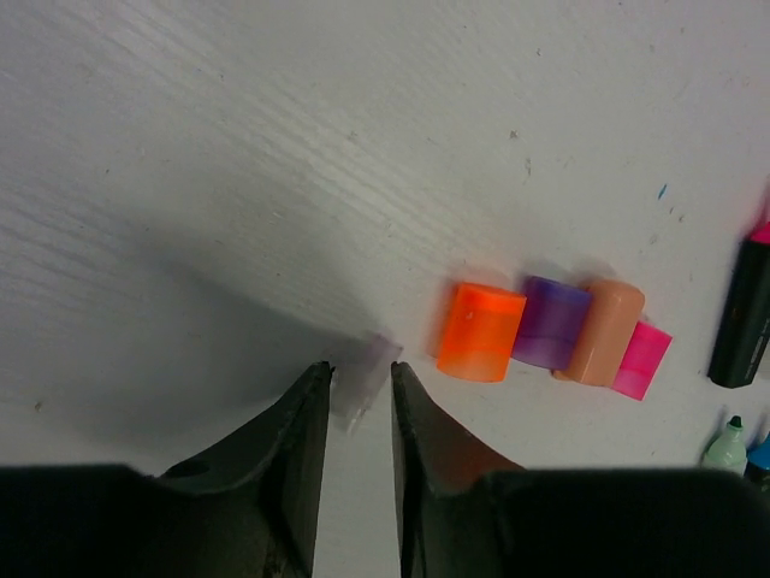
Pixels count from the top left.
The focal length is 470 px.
open gripper how much for the cap seen at (485, 313)?
a) 0.037 m
b) 0.024 m
c) 0.055 m

b

Estimate the distance that separates the pastel highlighter seen at (619, 301) and the cap seen at (485, 313).
a) 0.111 m
b) 0.055 m

b

